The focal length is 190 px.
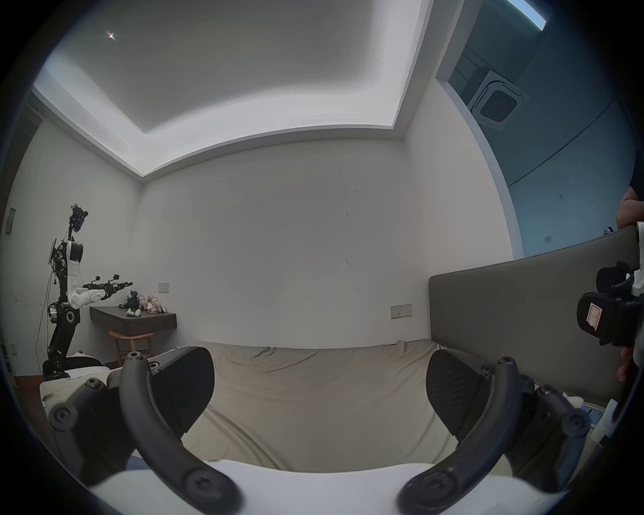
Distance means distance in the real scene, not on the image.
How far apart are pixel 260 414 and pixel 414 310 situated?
4.244 ft

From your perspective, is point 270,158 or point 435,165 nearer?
point 435,165

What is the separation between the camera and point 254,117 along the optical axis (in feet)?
4.780

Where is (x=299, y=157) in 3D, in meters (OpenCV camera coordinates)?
(-0.211, -0.942, 1.643)

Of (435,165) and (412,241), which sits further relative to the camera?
(412,241)

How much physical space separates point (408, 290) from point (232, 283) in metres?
1.429

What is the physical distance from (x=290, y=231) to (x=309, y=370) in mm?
1033

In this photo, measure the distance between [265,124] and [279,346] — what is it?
6.689 ft

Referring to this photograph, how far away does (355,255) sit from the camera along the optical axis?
57.78 inches

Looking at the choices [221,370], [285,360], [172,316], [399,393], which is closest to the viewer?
[399,393]

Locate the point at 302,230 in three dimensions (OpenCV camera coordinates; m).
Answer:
(-0.158, -0.218, 1.520)

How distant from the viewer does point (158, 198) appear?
1674 mm

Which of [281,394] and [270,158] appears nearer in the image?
[281,394]

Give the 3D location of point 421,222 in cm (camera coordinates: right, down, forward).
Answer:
(85.4, -30.6, 148.6)

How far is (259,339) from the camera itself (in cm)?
139.2

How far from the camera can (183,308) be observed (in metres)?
1.454

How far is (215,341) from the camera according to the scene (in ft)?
4.584

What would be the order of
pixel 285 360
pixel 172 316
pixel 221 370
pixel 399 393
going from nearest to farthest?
1. pixel 399 393
2. pixel 221 370
3. pixel 285 360
4. pixel 172 316

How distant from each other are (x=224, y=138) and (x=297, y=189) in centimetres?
100.9

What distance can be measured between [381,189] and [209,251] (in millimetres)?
1631

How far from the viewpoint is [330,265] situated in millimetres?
1464

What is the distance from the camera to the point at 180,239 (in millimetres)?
1566

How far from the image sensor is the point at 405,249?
1.456 m
